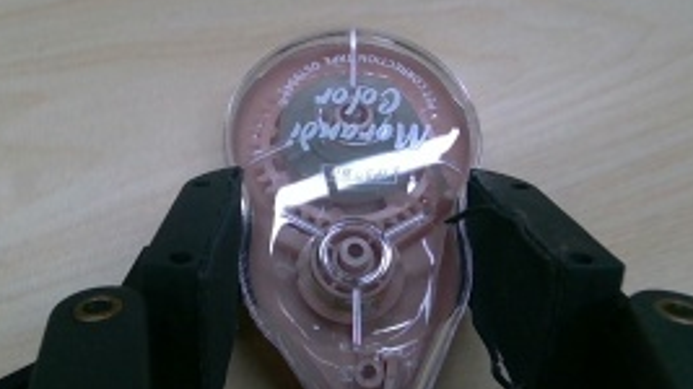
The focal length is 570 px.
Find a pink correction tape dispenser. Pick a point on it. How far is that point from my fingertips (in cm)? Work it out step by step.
Where the fingertips would meet: pixel (357, 224), depth ≈ 11.4 cm
Pink correction tape dispenser: pixel (351, 143), depth ≈ 9.5 cm
Ahead = object depth - fingertip depth = 9.5 - 11.4 = -1.9 cm
Right of the fingertips ≈ -0.2 cm
Down from the fingertips ≈ -1.5 cm
Straight-line distance = √(ahead² + right² + down²) = √((-1.9)² + (-0.2)² + (-1.5)²) = 2.4 cm
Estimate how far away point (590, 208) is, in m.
0.123
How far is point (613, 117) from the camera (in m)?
0.134
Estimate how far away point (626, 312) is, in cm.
6.8
